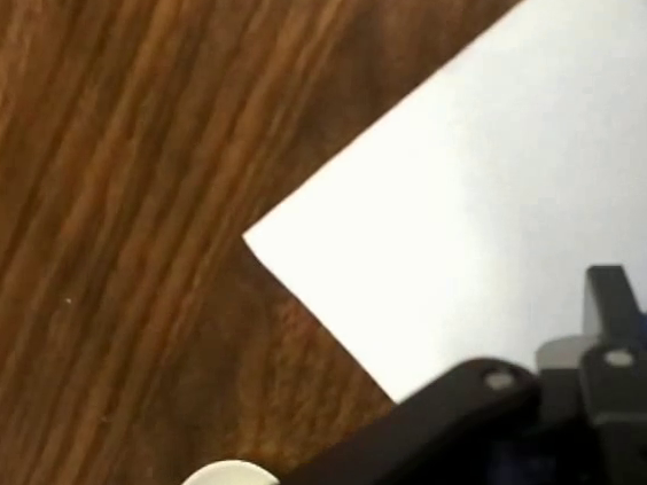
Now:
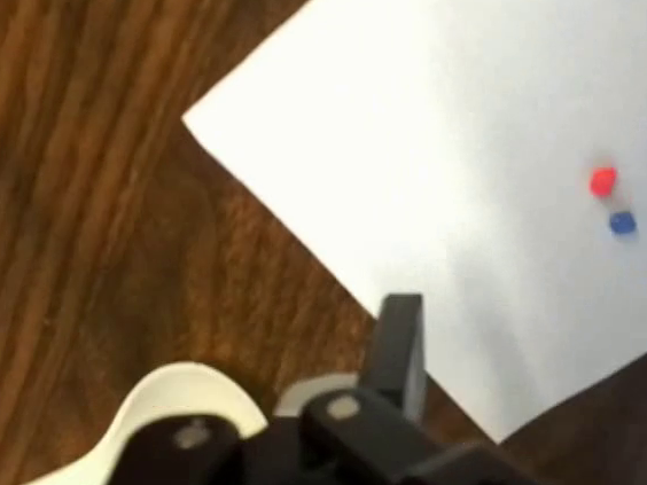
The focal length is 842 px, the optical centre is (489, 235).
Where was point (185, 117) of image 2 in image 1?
[245, 234]
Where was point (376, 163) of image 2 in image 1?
[419, 273]
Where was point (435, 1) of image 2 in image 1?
[477, 130]
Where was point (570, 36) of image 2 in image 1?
[598, 161]
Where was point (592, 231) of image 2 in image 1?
hidden
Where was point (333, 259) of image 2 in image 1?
[375, 362]
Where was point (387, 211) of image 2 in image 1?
[427, 317]
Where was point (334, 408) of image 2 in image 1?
on the gripper
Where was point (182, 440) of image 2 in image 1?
on the gripper
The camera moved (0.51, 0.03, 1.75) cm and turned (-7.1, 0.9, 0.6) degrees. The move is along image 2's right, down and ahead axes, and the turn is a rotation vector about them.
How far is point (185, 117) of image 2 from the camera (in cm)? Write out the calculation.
In image 1: (245, 234)
Lens distortion: small
Corrected for the turn = (245, 234) rotated by (7.1, -0.9, -0.6) degrees = (228, 132)
Parallax in x = 228 - 185 = 43 px
Pixels from centre = 228 - 489 = -261 px
Depth = (focal length · move right - pixels from centre · move ahead) / parallax = (842 · 0.51 - (-261) · 1.75) / 43 = (429.42 - (-456.75)) / 43 = 886.17 / 43 = 20.6 cm
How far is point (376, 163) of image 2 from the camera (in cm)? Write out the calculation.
In image 1: (419, 273)
Lens distortion: small
Corrected for the turn = (419, 273) rotated by (7.1, -0.9, -0.6) degrees = (405, 169)
Parallax in x = 405 - 376 = 29 px
Pixels from centre = 405 - 489 = -84 px
Depth = (focal length · move right - pixels from centre · move ahead) / parallax = (842 · 0.51 - (-84) · 1.75) / 29 = (429.42 - (-147)) / 29 = 576.42 / 29 = 19.9 cm
